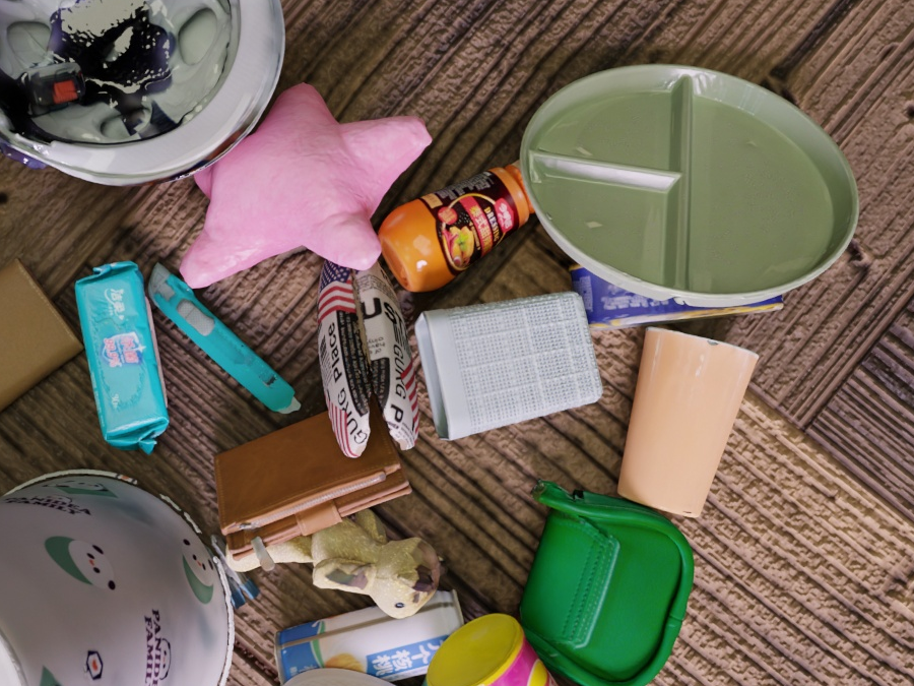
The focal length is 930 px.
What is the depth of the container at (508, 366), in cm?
66.4
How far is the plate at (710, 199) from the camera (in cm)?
65.2
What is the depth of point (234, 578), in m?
0.677
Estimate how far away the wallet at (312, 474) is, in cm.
65.5
